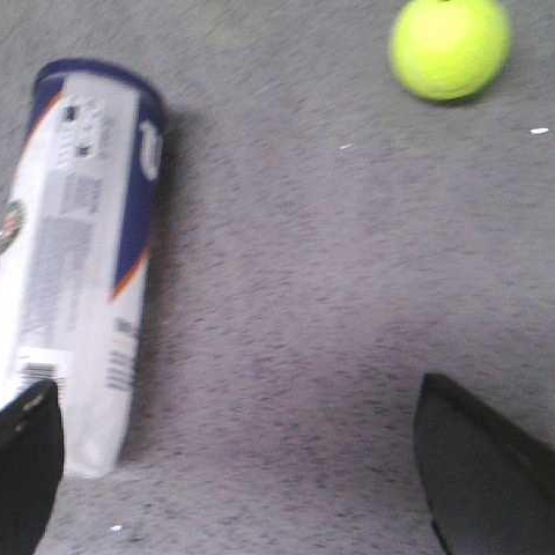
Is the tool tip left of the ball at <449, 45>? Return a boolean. True
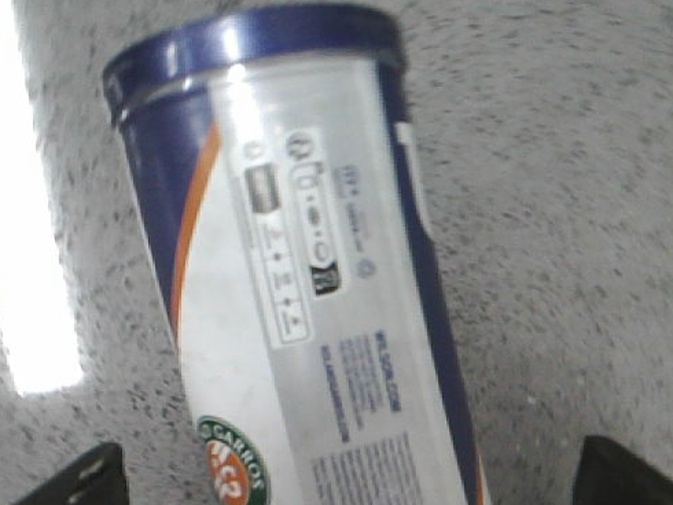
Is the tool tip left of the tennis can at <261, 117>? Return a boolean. False
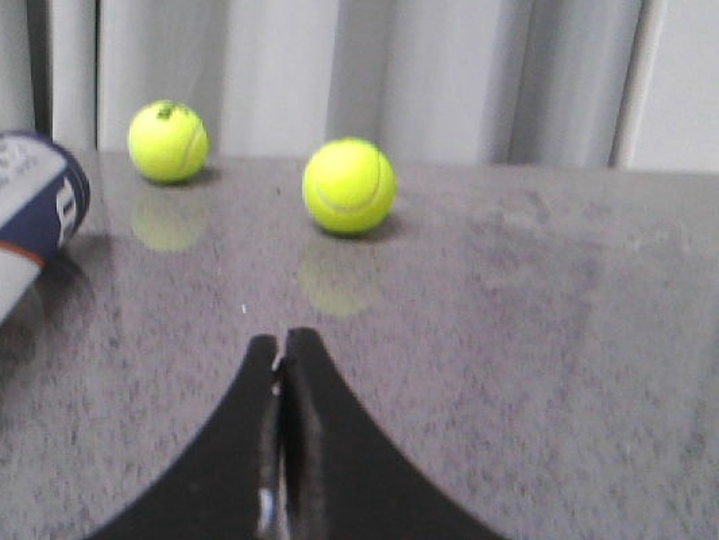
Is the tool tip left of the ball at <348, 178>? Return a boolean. True
